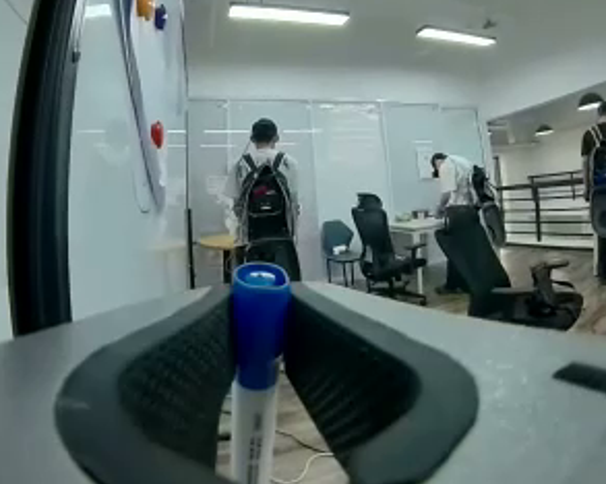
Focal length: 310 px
Query: How far off is the surface at (253, 300) from whoever took this picture, in metres?
Result: Approximately 0.11 m.
Query: camera distance: the surface at (166, 360) less than the surface at (404, 149)? Yes or no?
Result: Yes.
Query: Any idea how far the surface at (230, 23) is from the surface at (470, 342), in metres?
Result: Approximately 4.12 m.
Query: For the surface at (267, 17) and the surface at (485, 5), whose distance to the camera is larger?
Result: The surface at (485, 5).
Query: How far does the surface at (230, 23) lie from the point of view of this shot, in metres?
Result: Approximately 3.10 m.
